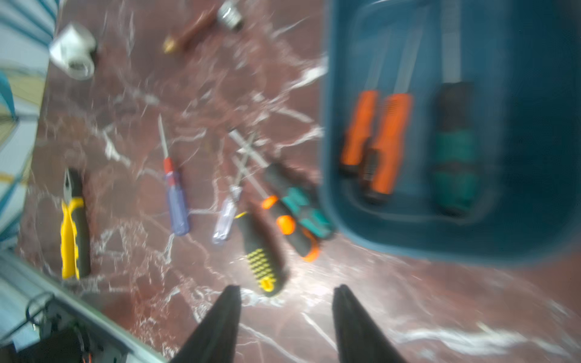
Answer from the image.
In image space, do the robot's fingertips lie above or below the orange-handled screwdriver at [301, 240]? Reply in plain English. In the picture, the robot's fingertips are below the orange-handled screwdriver at [301, 240].
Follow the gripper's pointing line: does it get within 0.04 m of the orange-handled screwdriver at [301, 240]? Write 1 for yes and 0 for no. 0
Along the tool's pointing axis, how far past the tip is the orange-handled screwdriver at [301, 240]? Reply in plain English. 0.104 m forward.
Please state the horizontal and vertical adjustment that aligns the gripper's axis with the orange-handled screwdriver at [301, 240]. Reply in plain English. It's 0.015 m right and 0.062 m down in the gripper's frame.
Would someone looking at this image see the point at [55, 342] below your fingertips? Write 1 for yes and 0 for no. 1.
